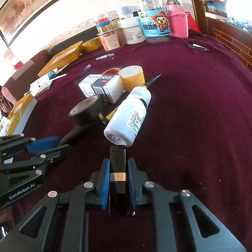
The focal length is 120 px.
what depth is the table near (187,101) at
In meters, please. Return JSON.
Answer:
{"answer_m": 0.155}
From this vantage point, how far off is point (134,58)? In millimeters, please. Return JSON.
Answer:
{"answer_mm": 277}
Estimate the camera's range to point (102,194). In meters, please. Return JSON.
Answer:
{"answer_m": 0.068}
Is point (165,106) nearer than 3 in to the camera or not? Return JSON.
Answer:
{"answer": false}
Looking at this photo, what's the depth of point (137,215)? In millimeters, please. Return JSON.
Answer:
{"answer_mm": 90}
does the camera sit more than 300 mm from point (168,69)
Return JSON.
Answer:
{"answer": false}
